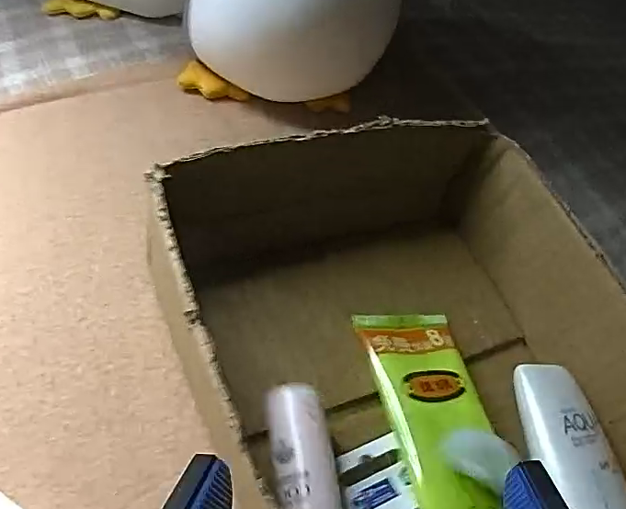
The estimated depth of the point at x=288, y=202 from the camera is 9 inches.
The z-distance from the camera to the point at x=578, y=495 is 7 inches.
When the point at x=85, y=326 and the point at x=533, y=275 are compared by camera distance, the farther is the point at x=533, y=275.
